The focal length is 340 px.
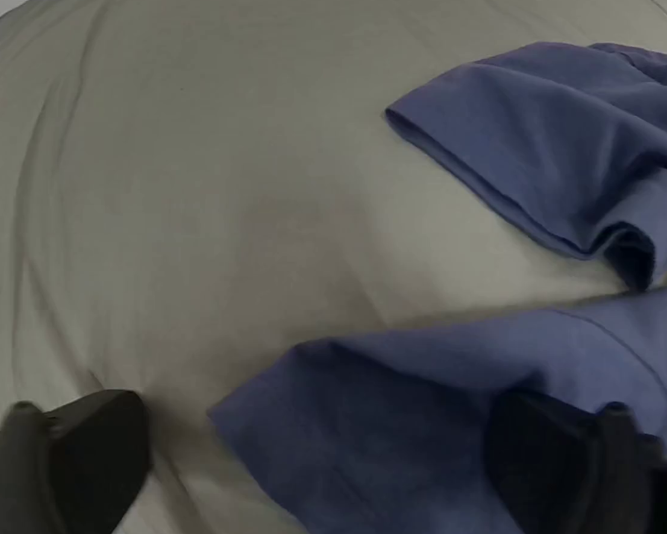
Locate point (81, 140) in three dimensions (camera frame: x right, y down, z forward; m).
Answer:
(-0.129, -0.062, 0.136)

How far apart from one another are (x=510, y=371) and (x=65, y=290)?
153 mm

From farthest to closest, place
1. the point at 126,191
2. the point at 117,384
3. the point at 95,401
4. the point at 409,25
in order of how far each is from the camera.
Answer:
1. the point at 409,25
2. the point at 126,191
3. the point at 117,384
4. the point at 95,401

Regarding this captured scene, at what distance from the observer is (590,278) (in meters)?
0.101

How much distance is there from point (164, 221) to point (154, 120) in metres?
0.060

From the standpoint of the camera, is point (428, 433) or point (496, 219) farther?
point (496, 219)

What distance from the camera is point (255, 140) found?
12.7 centimetres

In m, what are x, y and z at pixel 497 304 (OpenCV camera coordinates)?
(0.052, 0.013, 0.100)

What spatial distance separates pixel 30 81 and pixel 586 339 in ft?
1.238

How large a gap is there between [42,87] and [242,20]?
16.1 centimetres

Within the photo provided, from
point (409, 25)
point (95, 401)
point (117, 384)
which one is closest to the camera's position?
point (95, 401)

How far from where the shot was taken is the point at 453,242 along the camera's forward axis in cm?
10.7

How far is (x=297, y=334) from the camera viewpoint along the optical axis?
3.90 inches

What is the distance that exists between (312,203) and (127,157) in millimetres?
89

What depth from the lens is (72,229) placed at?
11.5cm

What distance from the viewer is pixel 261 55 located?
151 mm

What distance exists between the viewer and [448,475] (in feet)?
0.266

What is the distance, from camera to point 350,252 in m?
0.108

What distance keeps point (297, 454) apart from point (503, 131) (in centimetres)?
12.8

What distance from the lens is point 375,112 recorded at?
13.0 centimetres

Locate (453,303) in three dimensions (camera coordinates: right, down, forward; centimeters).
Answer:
(3.7, 1.2, 10.1)

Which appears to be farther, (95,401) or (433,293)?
(433,293)

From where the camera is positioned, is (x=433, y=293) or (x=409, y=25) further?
(x=409, y=25)
